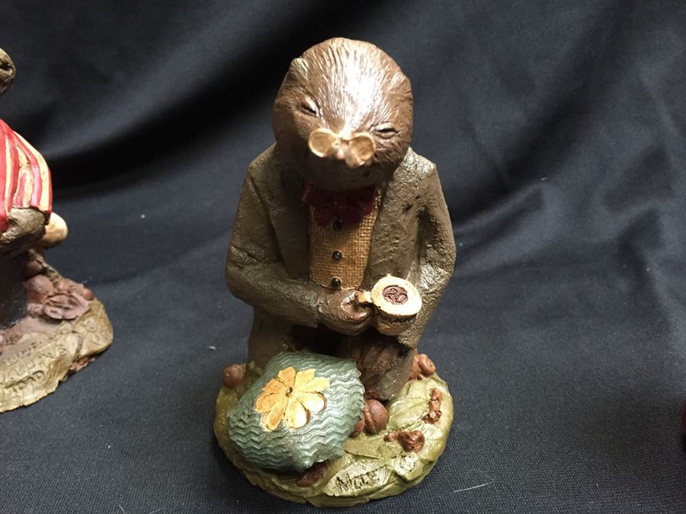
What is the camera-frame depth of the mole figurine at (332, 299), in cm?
25.5
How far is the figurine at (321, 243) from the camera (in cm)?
25.5
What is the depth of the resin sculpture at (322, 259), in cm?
25.5
